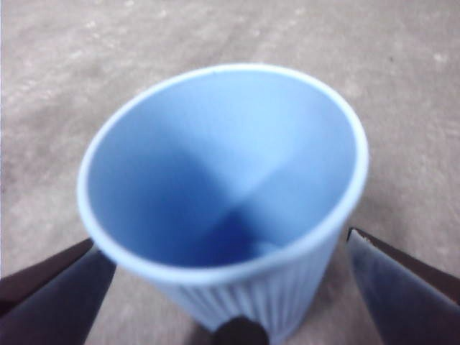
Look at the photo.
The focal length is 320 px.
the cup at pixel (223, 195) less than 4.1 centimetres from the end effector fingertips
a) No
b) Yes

b

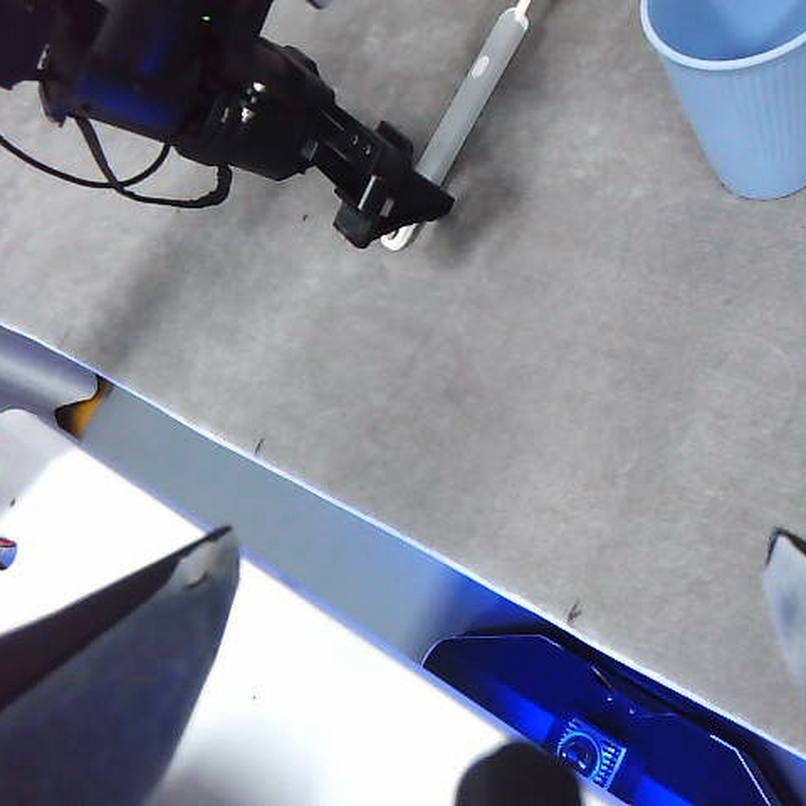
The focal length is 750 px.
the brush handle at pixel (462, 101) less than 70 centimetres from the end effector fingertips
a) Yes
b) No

a

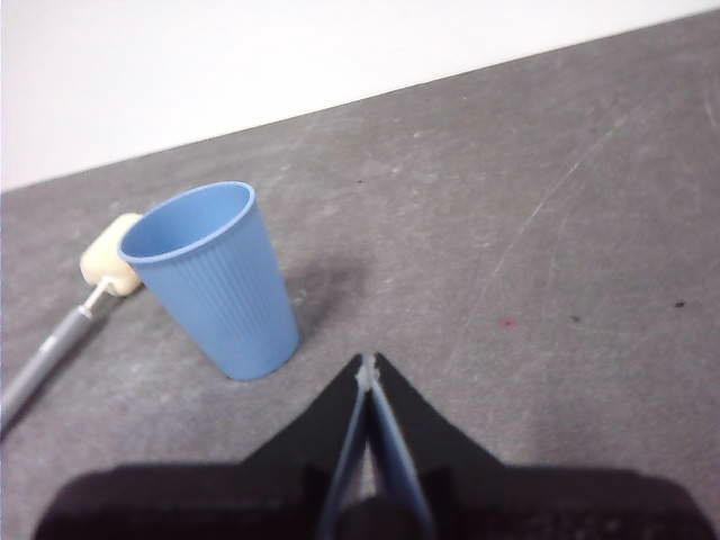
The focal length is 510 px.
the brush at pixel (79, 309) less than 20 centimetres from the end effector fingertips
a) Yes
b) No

b

